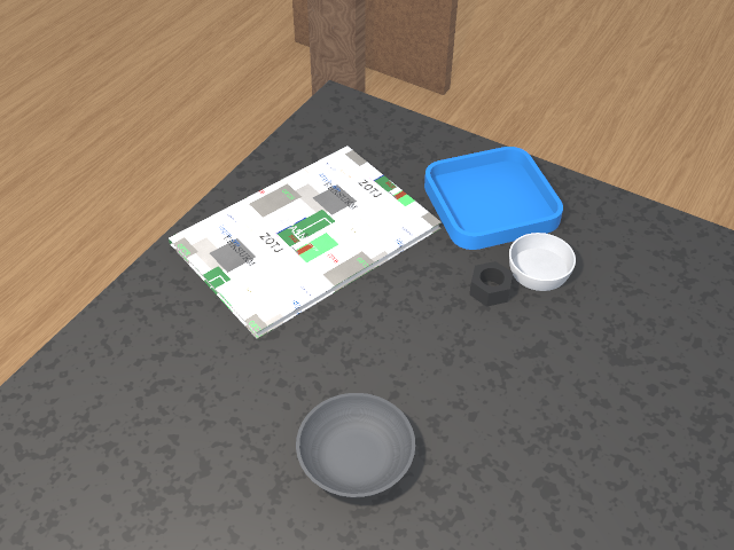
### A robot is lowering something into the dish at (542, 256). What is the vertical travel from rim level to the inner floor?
approximately 18 mm

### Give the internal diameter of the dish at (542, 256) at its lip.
approximately 63 mm

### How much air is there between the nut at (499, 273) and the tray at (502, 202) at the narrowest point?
approximately 38 mm

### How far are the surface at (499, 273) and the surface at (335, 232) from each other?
approximately 178 mm

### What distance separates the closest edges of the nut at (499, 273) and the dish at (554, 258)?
approximately 6 mm

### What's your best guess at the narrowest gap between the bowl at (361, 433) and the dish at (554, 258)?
approximately 205 mm

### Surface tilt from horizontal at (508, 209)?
approximately 0 degrees

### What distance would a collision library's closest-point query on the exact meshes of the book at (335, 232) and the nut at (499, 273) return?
approximately 74 mm

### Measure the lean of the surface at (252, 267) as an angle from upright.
approximately 90 degrees

